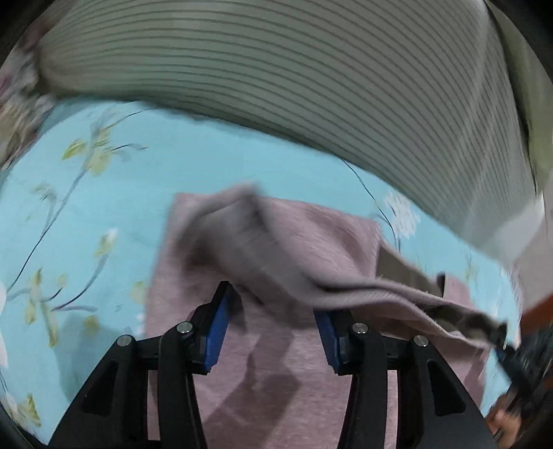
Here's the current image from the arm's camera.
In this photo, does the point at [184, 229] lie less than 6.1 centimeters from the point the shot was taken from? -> no
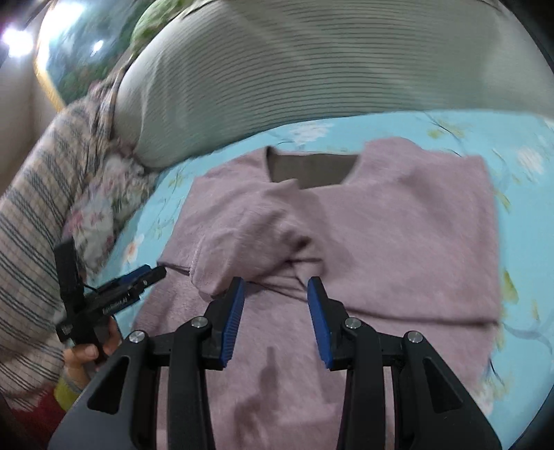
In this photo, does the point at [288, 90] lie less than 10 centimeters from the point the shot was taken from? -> no
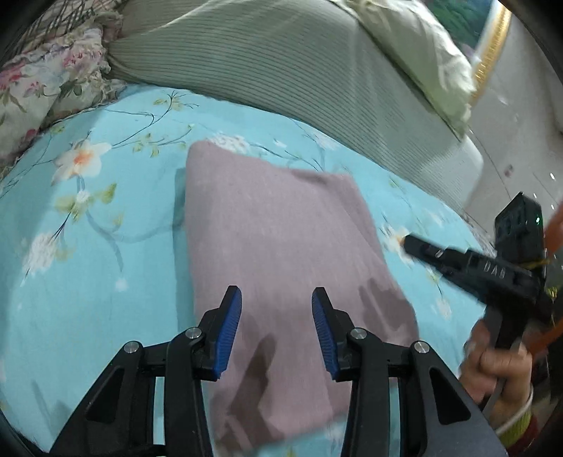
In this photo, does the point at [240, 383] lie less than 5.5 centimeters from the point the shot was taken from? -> no
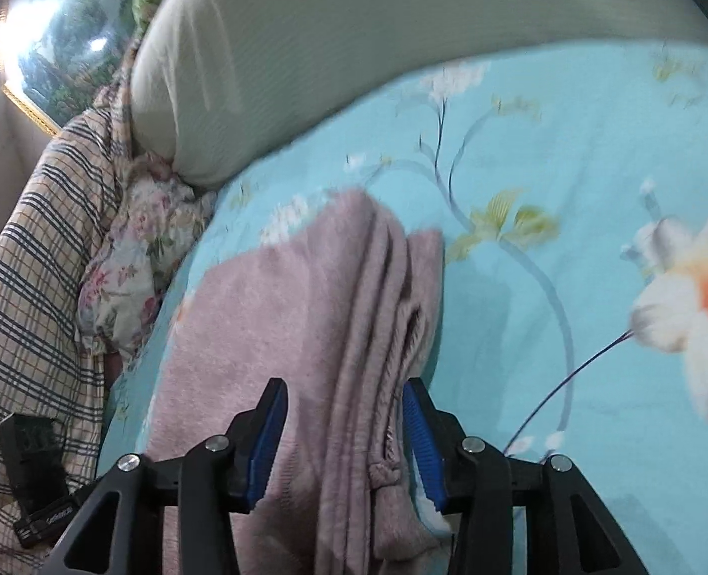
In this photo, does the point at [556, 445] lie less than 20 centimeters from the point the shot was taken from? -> yes
